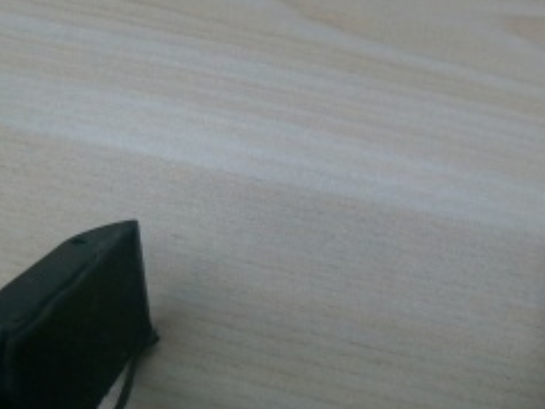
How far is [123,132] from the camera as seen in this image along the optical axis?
125 millimetres

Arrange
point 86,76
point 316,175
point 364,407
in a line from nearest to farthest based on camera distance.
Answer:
point 364,407
point 316,175
point 86,76

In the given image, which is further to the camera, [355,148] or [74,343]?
[355,148]

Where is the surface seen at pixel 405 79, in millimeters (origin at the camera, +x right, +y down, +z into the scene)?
(34, -32, 126)

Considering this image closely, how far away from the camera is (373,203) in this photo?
0.360 ft

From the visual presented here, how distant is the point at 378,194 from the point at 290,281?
0.028m

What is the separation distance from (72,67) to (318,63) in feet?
0.211

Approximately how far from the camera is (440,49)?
0.129 metres

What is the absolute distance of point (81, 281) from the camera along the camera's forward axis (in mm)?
69

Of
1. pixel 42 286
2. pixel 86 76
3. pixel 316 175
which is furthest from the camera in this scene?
pixel 86 76

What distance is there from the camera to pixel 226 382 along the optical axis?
0.311 feet

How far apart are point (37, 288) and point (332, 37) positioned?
9.9 cm

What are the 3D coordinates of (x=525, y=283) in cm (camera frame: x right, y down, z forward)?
(5.2, 1.6, 9.7)

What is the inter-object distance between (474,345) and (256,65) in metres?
0.086

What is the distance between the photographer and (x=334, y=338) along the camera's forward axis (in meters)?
0.096

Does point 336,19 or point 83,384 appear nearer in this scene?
point 83,384

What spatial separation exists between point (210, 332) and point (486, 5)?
115mm

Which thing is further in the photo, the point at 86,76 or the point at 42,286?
the point at 86,76

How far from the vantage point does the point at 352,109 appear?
0.402ft

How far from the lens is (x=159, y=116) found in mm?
127

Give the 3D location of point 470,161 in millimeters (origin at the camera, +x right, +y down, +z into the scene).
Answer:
(46, -10, 112)

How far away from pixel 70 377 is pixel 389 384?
0.055 meters

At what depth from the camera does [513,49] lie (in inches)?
5.01
